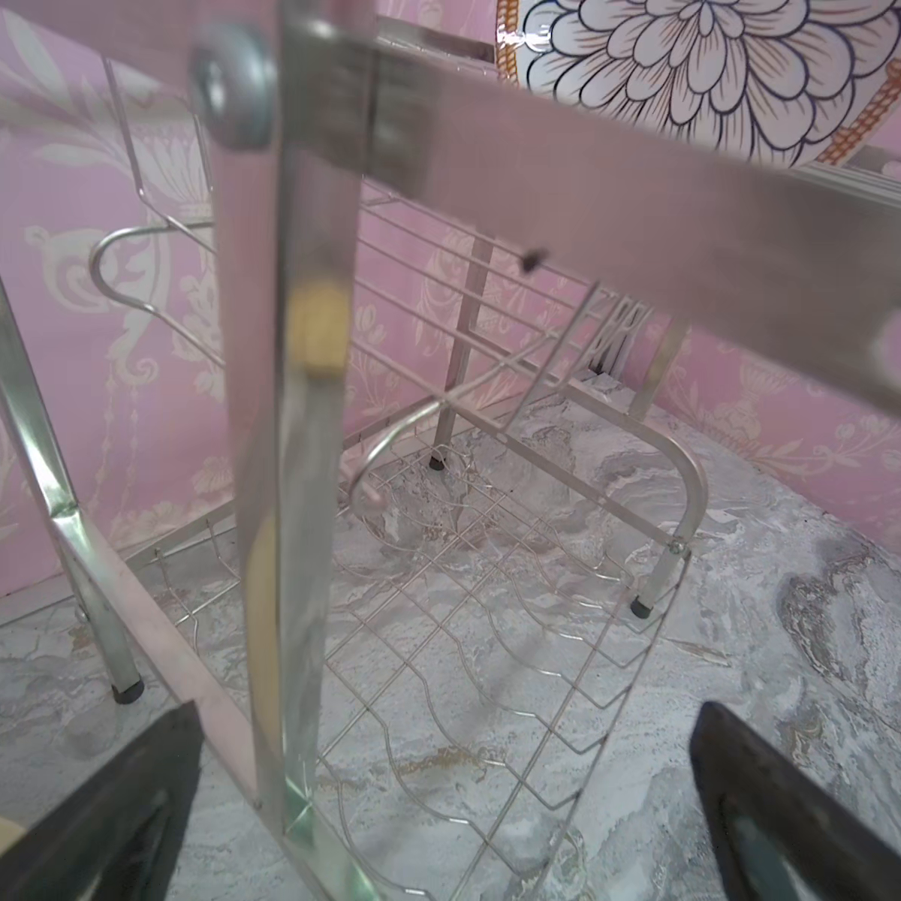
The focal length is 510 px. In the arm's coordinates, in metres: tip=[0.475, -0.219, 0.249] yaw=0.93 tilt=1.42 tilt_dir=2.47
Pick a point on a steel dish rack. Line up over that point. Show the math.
Steel dish rack: pixel (498, 640)
Going straight down, the gripper lands: below the picture
Offset right in the picture ≈ 0.089 m
Offset up in the picture ≈ 0.186 m
Picture right, in the arm's axes = (cos(yaw), sin(yaw)) = (cos(0.93), sin(0.93)) = (0.598, 0.802)
Picture up, in the arm's axes = (-sin(yaw), cos(yaw)) = (-0.802, 0.598)
Move = offset right × picture right + offset up × picture up = 0.089 × (0.598, 0.802) + 0.186 × (-0.802, 0.598) = (-0.096, 0.183) m
Target = tip + move = (0.475, -0.219) + (-0.096, 0.183) = (0.379, -0.036) m
Distance to move = √((-0.096)² + 0.183²) = 0.207 m
Lined up to begin with (within 0.02 m)? 0.207 ≥ 0.02, so no
